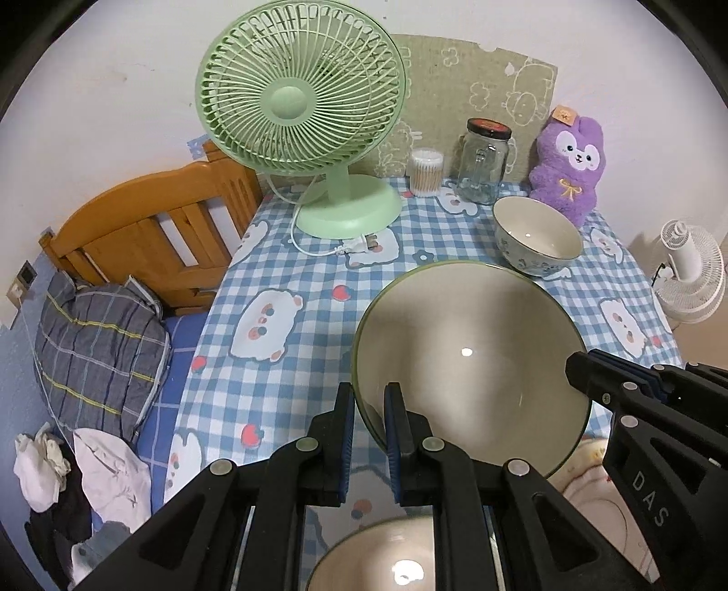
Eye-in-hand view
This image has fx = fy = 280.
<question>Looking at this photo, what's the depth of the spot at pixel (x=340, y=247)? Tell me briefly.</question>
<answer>Approximately 36 centimetres.</answer>
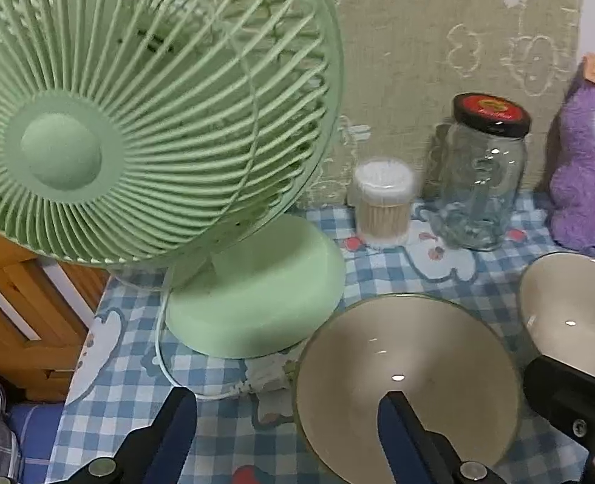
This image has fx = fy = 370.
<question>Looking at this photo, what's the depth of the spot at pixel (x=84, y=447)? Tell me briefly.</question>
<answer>Approximately 23 centimetres.</answer>
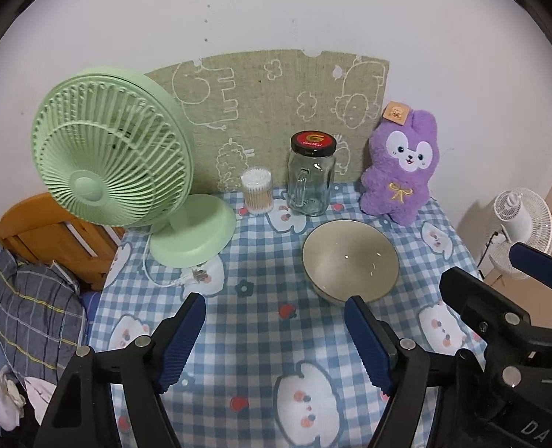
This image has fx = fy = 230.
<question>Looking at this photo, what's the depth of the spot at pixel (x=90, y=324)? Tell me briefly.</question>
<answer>Approximately 53 centimetres.</answer>
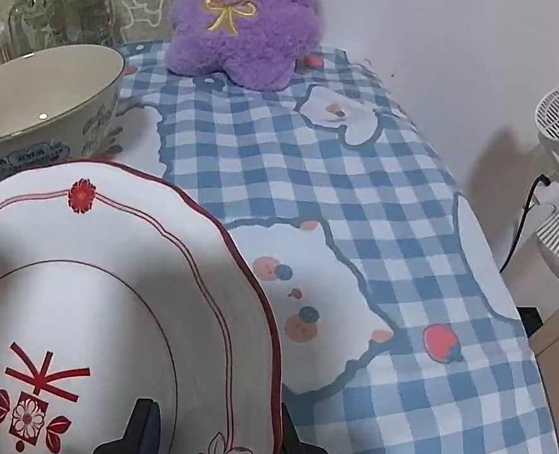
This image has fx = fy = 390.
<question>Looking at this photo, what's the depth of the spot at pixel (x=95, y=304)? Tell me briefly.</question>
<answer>Approximately 13 centimetres.</answer>
